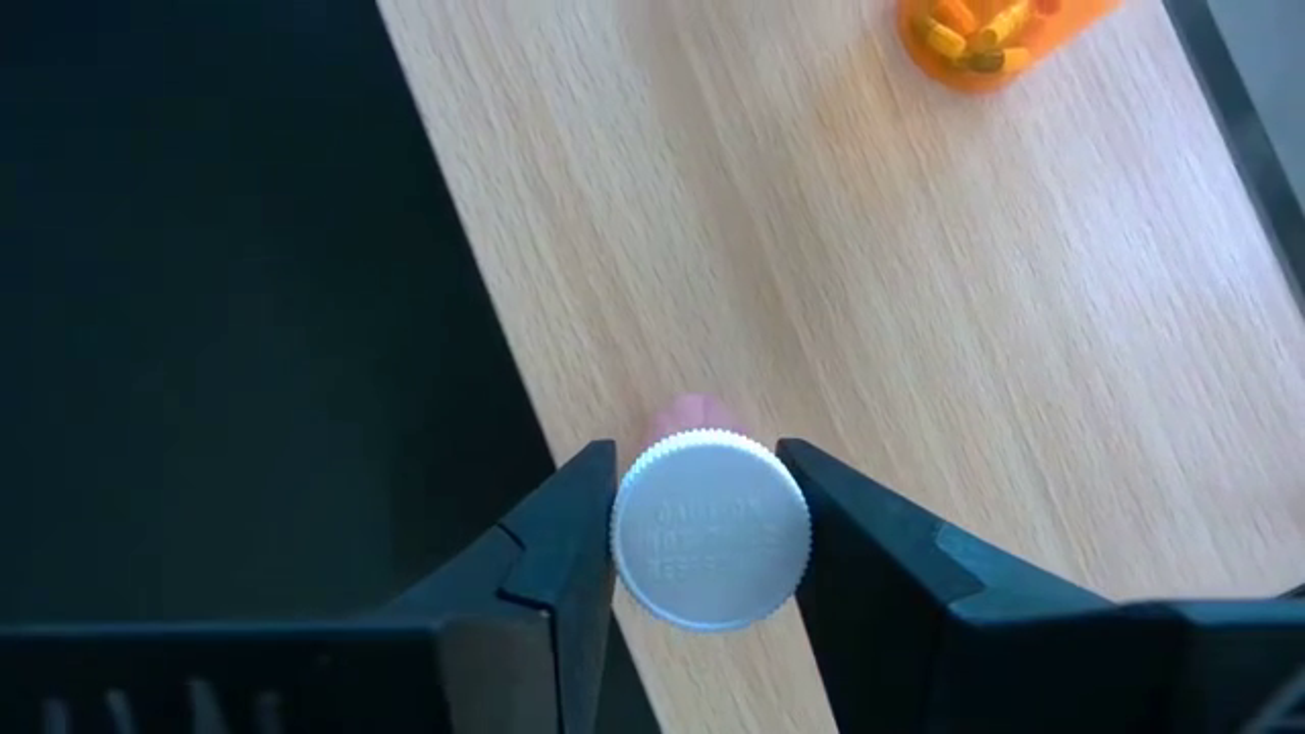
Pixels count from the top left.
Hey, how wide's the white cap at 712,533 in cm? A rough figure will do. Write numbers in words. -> Three centimetres
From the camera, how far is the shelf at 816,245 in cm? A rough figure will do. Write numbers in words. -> Seventeen centimetres
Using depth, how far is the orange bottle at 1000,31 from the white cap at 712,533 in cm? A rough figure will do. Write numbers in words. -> Fourteen centimetres
